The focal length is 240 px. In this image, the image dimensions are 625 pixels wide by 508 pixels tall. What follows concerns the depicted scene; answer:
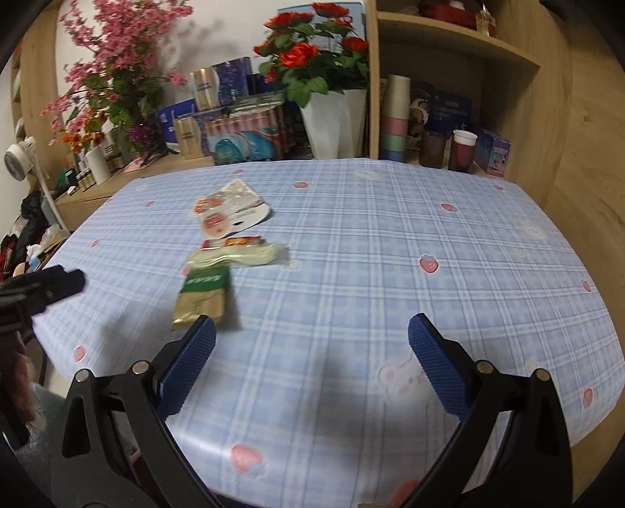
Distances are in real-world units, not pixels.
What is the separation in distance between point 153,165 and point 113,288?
31.48 inches

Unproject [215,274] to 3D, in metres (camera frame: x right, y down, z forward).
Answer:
(-0.112, 0.028, 0.259)

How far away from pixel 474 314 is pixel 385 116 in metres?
0.462

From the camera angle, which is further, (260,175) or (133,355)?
(260,175)

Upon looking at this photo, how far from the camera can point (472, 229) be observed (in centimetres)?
30.9

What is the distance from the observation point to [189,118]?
0.667 metres

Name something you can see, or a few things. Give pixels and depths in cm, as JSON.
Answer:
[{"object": "white printed wrapper", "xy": [231, 209], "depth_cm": 36.9}, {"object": "red strip", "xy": [234, 242], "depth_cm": 30.3}, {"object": "green-and-gold packet", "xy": [201, 299], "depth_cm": 22.4}, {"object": "worktop", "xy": [390, 242], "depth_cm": 29.9}]

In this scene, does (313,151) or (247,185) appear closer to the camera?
(247,185)

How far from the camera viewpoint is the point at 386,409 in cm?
15.1

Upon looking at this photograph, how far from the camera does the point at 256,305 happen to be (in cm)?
23.8

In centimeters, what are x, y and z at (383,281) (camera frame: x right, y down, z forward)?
(7.5, 3.3, 25.1)

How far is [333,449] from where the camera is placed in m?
0.130

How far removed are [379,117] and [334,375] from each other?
0.532 m

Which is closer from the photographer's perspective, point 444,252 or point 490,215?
point 444,252

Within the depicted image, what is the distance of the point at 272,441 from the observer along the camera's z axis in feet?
0.449

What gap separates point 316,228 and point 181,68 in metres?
1.022

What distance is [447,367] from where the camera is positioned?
70mm

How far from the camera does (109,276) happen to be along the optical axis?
0.921 feet
